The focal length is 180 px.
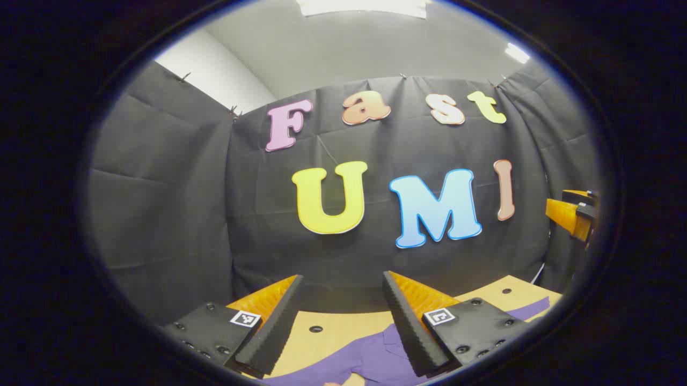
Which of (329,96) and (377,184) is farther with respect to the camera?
(329,96)

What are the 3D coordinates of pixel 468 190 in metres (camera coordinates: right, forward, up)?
(0.579, 0.645, 0.036)

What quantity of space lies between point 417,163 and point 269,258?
0.916m

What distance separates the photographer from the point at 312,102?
3.065ft

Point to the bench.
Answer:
(333,332)

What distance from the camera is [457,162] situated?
0.671m

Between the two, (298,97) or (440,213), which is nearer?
(440,213)

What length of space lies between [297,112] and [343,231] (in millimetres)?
861

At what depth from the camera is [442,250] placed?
0.637 m

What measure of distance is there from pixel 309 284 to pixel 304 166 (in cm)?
68.2

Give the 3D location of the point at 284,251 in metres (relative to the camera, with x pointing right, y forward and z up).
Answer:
(-0.297, 0.788, -0.314)

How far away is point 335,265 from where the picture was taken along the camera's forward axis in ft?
2.349

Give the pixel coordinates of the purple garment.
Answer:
(370,356)

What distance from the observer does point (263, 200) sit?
874 millimetres

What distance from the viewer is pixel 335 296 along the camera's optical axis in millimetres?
679

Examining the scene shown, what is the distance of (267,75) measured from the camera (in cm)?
160.4

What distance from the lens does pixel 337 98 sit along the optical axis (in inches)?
35.23

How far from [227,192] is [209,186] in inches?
5.75
